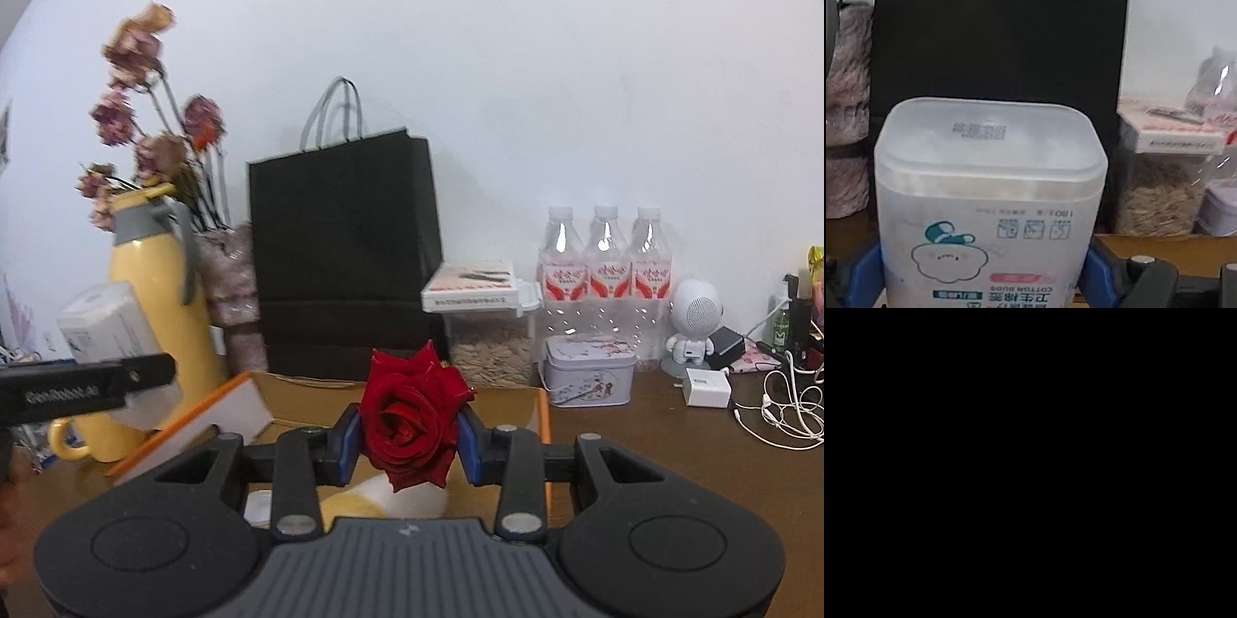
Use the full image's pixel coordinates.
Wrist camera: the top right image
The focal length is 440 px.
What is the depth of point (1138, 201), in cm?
44.3
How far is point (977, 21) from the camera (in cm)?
41.2
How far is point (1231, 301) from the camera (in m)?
0.07
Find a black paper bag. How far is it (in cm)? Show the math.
Location: (1002, 40)
Edge pixels: (872, 38), (1123, 51)
Size in the image = sqrt((1123 - 872)^2 + (51 - 38)^2) = 251 px
Real size ≈ 24.6 cm
Distance from the camera = focal length * real size / size in the image = 440 * 24.6 / 251 = 43.1 cm
